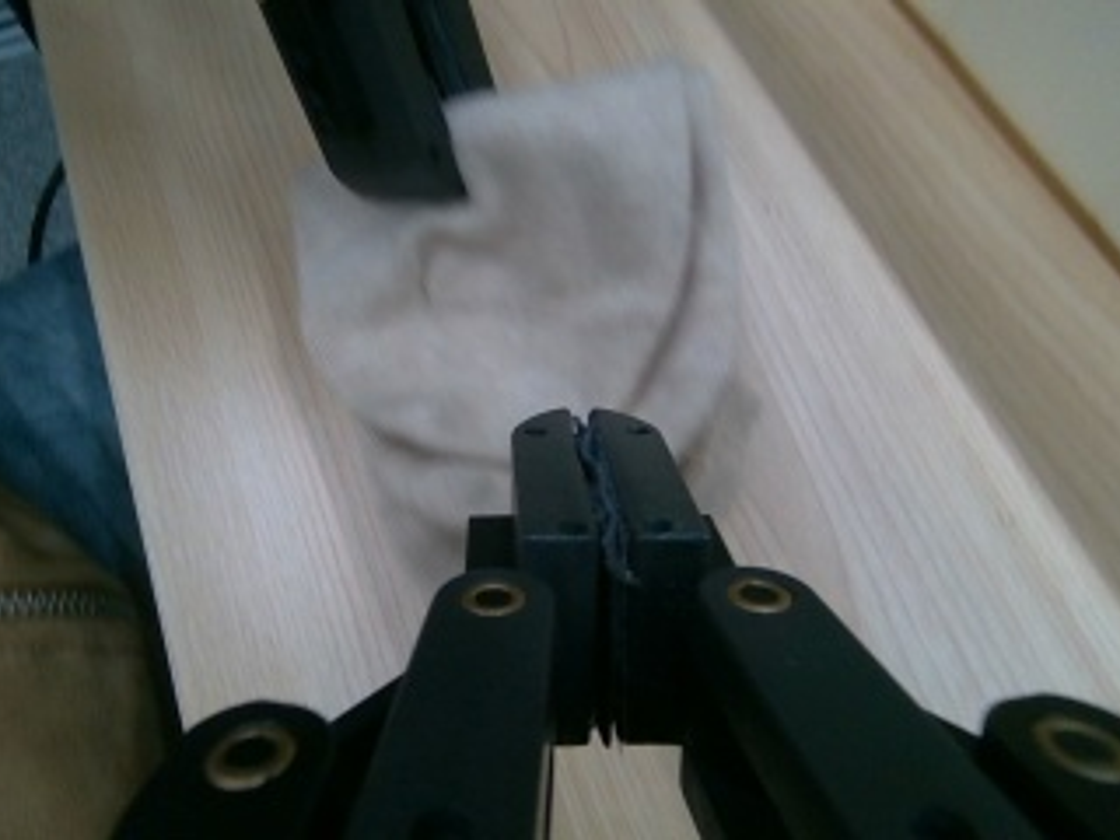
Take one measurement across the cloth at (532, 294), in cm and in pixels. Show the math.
True size: about 9.5 cm
Edge pixels: (325, 374), (730, 219)
Size in pixels = sqrt((730 - 325)^2 + (374 - 219)^2) = 434 px
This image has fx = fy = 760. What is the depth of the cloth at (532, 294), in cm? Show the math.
Depth = focal length * true size / size in pixels = 760 * 9.5 / 434 = 16.6 cm
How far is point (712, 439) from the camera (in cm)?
15.8
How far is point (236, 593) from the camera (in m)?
0.152
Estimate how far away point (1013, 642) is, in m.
0.141
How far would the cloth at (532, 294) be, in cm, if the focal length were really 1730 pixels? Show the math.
Depth = focal length * true size / size in pixels = 1730 * 9.5 / 434 = 37.9 cm
